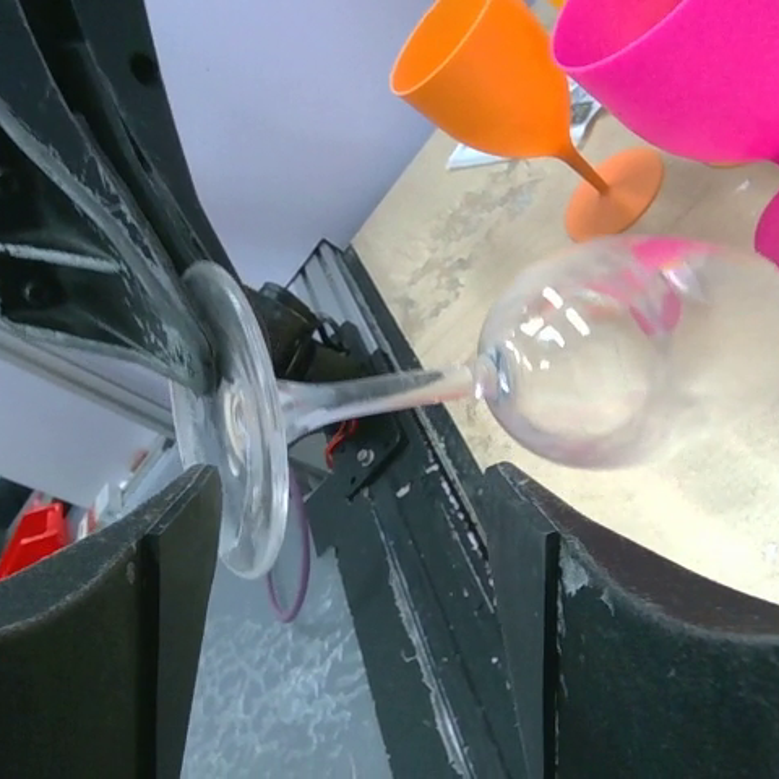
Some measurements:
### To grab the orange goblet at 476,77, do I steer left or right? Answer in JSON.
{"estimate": "right"}

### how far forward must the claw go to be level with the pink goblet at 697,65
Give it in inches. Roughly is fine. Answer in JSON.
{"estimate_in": 7}

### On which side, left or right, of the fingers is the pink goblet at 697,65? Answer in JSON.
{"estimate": "right"}

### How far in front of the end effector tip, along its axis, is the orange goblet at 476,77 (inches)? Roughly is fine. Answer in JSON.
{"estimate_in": 11}

